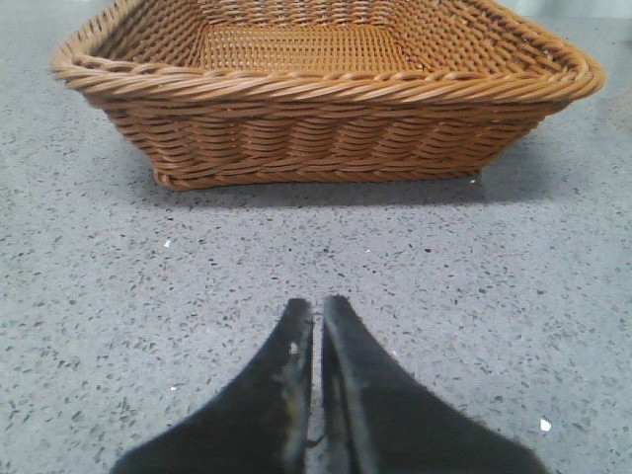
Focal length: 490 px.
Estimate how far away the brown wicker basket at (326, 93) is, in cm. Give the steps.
Real span: about 20.4 cm
Edge pixels: (83, 94), (589, 94)
Apparent span = 589 - 83 = 506 px
Depth = focal length * real span / apparent span = 490 * 20.4 / 506 = 19.8 cm
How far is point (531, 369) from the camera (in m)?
0.163
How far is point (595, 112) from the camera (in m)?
0.349
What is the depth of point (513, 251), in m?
0.214
